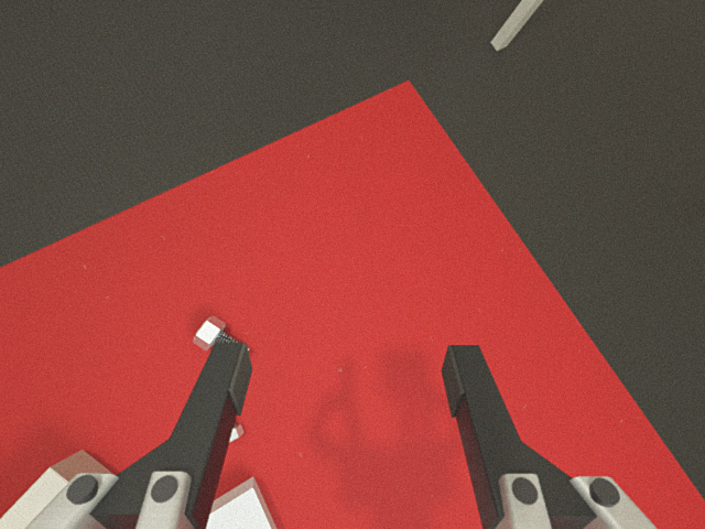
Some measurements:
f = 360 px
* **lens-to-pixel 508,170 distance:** 129 cm
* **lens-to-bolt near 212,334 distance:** 32 cm
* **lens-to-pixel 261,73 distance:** 115 cm
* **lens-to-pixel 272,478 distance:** 33 cm
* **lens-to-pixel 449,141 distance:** 46 cm
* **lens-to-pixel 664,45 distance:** 168 cm
